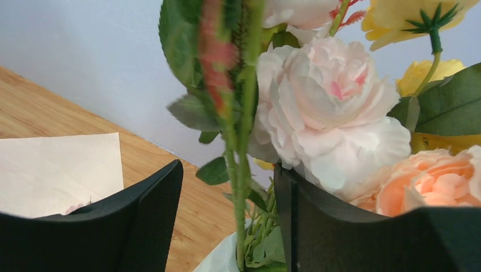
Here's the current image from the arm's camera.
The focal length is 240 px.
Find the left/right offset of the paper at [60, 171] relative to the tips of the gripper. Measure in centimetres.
Close to 31.1 cm left.
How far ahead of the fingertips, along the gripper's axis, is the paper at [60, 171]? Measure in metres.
0.146 m in the pointing direction.
